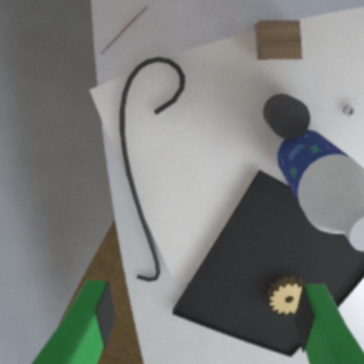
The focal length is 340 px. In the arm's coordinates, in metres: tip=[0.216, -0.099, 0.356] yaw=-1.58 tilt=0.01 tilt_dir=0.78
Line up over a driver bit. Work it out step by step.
Driver bit: at (123, 31)
Going straight down, the gripper lands at: (210, 125)
Error right in the picture ≈ -0.103 m
Error up in the picture ≈ 0.119 m
Picture right, in the arm's axes = (cos(yaw), sin(yaw)) = (cos(-1.58), sin(-1.58)) = (-0.009, -1.000)
Picture up, in the arm's axes = (-sin(yaw), cos(yaw)) = (1.000, -0.009)
Move = error right × picture right + error up × picture up = -0.103 × (-0.009, -1.000) + 0.119 × (1.000, -0.009) = (0.120, 0.102) m
Target = tip + move = (0.216, -0.099) + (0.120, 0.102) = (0.336, 0.003) m
Distance to move = √(0.120² + 0.102²) = 0.157 m
Lined up before moving (within 0.02 m)? 0.157 ≥ 0.02, so no
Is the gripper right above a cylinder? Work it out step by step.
Cylinder: at (286, 116)
Going straight down, the gripper lands at: (210, 125)
Error right in the picture ≈ 0.083 m
Error up in the picture ≈ 0.022 m
Picture right, in the arm's axes = (cos(yaw), sin(yaw)) = (cos(-1.58), sin(-1.58)) = (-0.009, -1.000)
Picture up, in the arm's axes = (-sin(yaw), cos(yaw)) = (1.000, -0.009)
Move = error right × picture right + error up × picture up = 0.083 × (-0.009, -1.000) + 0.022 × (1.000, -0.009) = (0.021, -0.083) m
Target = tip + move = (0.216, -0.099) + (0.021, -0.083) = (0.237, -0.182) m
Distance to move = √(0.021² + (-0.083)²) = 0.086 m
Lined up (within 0.02 m)? 0.086 ≥ 0.02, so no
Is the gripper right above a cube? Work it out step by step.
Cube: at (278, 39)
Going straight down, the gripper lands at: (210, 125)
Error right in the picture ≈ 0.071 m
Error up in the picture ≈ 0.107 m
Picture right, in the arm's axes = (cos(yaw), sin(yaw)) = (cos(-1.58), sin(-1.58)) = (-0.009, -1.000)
Picture up, in the arm's axes = (-sin(yaw), cos(yaw)) = (1.000, -0.009)
Move = error right × picture right + error up × picture up = 0.071 × (-0.009, -1.000) + 0.107 × (1.000, -0.009) = (0.106, -0.072) m
Target = tip + move = (0.216, -0.099) + (0.106, -0.072) = (0.322, -0.171) m
Distance to move = √(0.106² + (-0.072)²) = 0.128 m
Lined up (within 0.02 m)? 0.128 ≥ 0.02, so no
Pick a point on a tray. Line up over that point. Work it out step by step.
Tray: at (264, 257)
Going straight down, the gripper lands at: (210, 125)
Error right in the picture ≈ 0.081 m
Error up in the picture ≈ -0.187 m
Picture right, in the arm's axes = (cos(yaw), sin(yaw)) = (cos(-1.58), sin(-1.58)) = (-0.009, -1.000)
Picture up, in the arm's axes = (-sin(yaw), cos(yaw)) = (1.000, -0.009)
Move = error right × picture right + error up × picture up = 0.081 × (-0.009, -1.000) + (-0.187) × (1.000, -0.009) = (-0.188, -0.079) m
Target = tip + move = (0.216, -0.099) + (-0.188, -0.079) = (0.028, -0.178) m
Distance to move = √((-0.188)² + (-0.079)²) = 0.204 m
Lined up before moving (within 0.02 m)? 0.204 ≥ 0.02, so no
